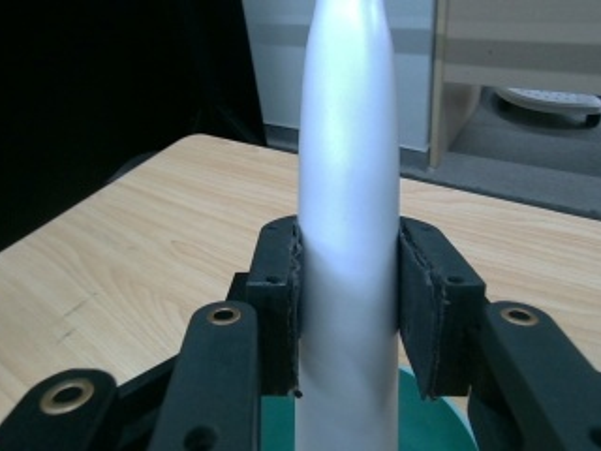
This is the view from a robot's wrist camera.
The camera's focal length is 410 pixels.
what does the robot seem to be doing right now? it seems to be gripping an object at a table.
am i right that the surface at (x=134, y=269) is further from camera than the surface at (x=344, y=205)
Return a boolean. true
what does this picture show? a black two-fingered gripper holding a smooth white object that narrows toward the top, over a light wood table with something round and green on it.
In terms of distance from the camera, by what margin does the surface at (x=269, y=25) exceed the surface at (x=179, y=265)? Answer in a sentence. The distance from the camera to the surface at (x=269, y=25) exceeds that to the surface at (x=179, y=265) by 37.0 inches.
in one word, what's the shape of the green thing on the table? round
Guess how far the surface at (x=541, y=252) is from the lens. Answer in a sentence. Looking through the camera, the surface at (x=541, y=252) is about 12.5 inches away.
